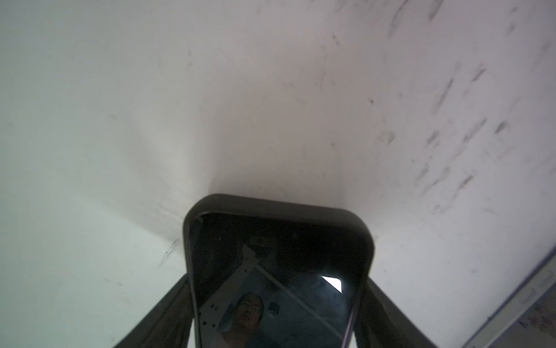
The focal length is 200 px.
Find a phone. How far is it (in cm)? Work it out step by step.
Pixel: (253, 306)
Endpoints: (187, 271), (368, 271)
Span in the image = 368 − 187 = 181 px
Actual span ≈ 7.8 cm
Distance from the camera = focal length × actual span / span in the image = 200 × 7.8 / 181 = 8.6 cm
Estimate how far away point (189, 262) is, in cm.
8.4
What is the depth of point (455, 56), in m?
0.083
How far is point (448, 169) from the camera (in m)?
0.099
